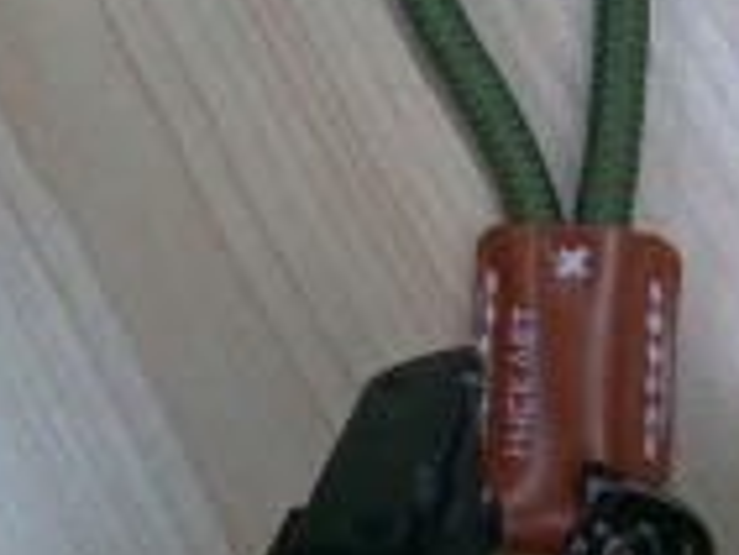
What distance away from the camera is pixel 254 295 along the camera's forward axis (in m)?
0.156

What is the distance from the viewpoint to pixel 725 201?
0.143m

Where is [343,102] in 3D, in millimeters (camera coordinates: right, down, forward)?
(-3, -23, 157)

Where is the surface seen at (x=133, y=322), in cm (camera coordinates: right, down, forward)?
(-3.0, 0.6, 15.9)

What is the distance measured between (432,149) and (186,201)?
0.111ft

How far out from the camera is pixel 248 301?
0.511 feet

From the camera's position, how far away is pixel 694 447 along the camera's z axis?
138 millimetres

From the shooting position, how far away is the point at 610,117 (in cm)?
13.9

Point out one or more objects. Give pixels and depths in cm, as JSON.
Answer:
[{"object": "keychain", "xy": [573, 374], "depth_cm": 13.1}]

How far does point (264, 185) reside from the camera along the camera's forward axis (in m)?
0.158

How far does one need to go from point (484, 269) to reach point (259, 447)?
0.039 meters

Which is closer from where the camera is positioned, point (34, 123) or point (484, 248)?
point (484, 248)

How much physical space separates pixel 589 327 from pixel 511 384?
0.012m

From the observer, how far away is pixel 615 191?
0.451 feet

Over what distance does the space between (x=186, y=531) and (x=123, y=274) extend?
0.116 ft

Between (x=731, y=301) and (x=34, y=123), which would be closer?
(x=731, y=301)

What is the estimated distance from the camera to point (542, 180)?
0.463 feet
